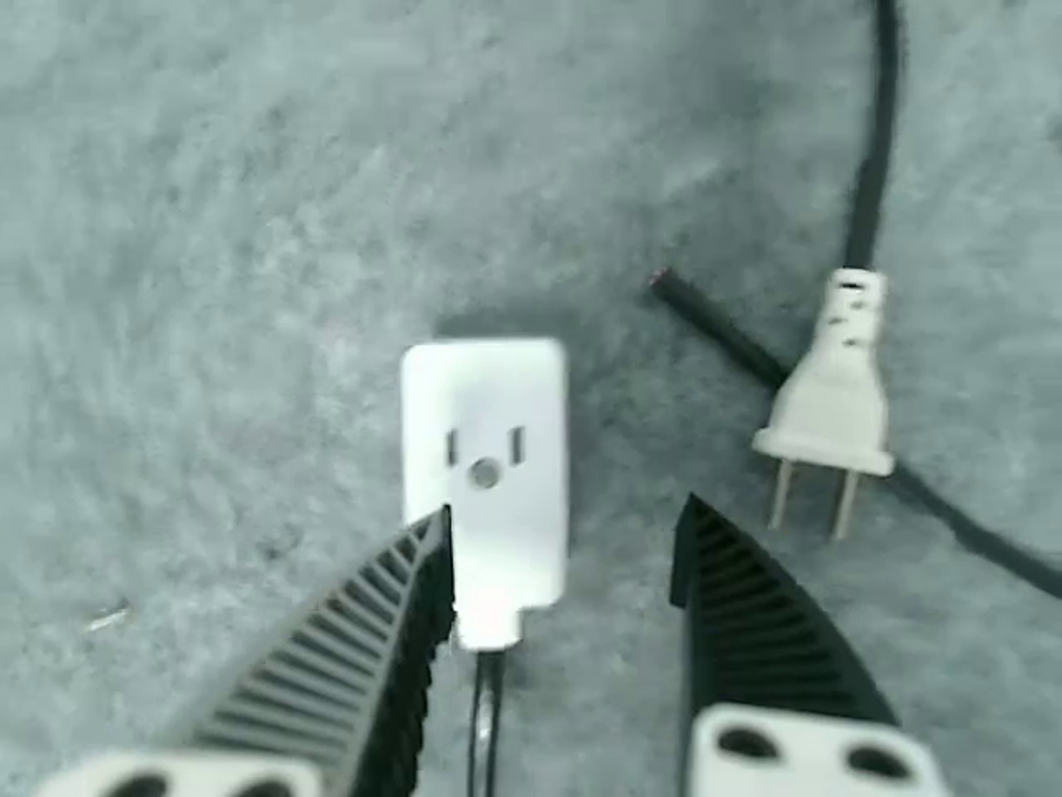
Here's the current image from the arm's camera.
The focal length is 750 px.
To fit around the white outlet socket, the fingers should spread 2.9 cm.
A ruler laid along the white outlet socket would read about 5.7 cm.
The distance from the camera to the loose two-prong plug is 13.1 cm.
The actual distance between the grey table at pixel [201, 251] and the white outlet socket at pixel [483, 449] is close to 6.5 cm.
